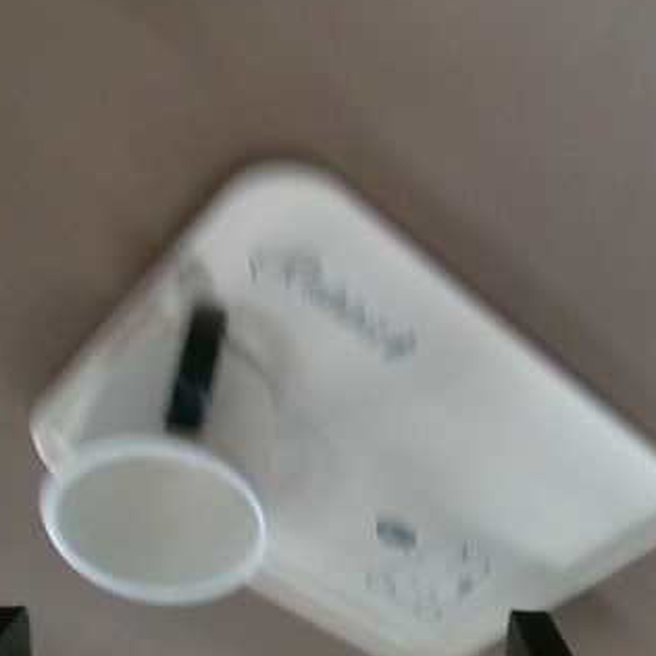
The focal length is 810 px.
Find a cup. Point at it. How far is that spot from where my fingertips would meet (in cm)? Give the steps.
Where the fingertips would meet: at (268, 653), depth ~ 16.4 cm
Cup: at (153, 511), depth ~ 37.9 cm
Ahead = object depth - fingertip depth = 37.9 - 16.4 = 21.5 cm
Right of the fingertips ~ -6.8 cm
Down from the fingertips ~ 1.4 cm
Straight-line distance = sqrt(ahead**2 + right**2 + down**2) = sqrt(21.5**2 + (-6.8)**2 + 1.4**2) = 22.6 cm
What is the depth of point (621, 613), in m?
0.498
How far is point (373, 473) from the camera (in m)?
0.433
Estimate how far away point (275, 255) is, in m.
0.359
